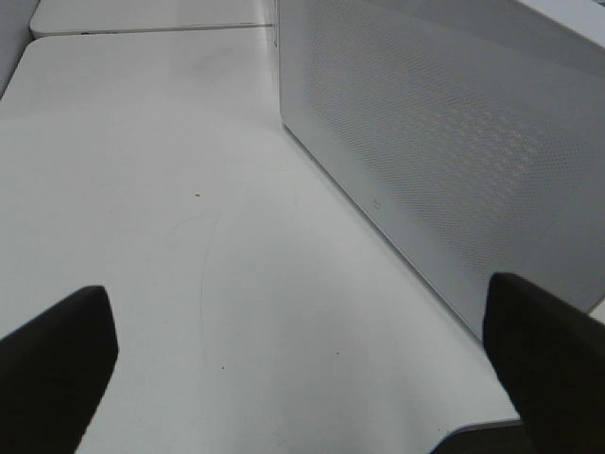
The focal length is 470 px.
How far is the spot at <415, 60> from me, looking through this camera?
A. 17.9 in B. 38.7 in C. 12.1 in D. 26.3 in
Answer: C
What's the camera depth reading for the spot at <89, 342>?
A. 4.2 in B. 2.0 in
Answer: A
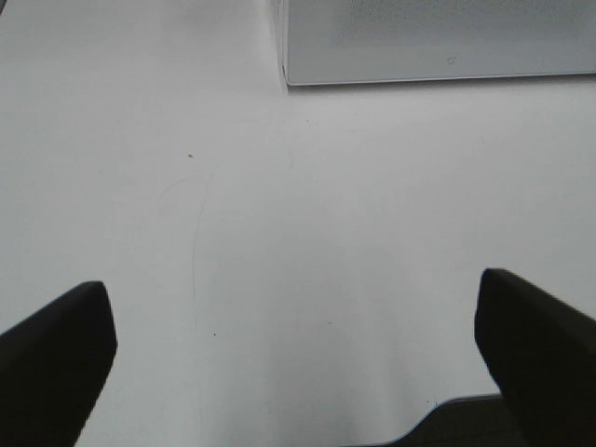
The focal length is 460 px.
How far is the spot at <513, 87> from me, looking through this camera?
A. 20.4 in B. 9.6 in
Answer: A
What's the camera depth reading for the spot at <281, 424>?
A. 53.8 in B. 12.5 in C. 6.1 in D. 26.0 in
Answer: B
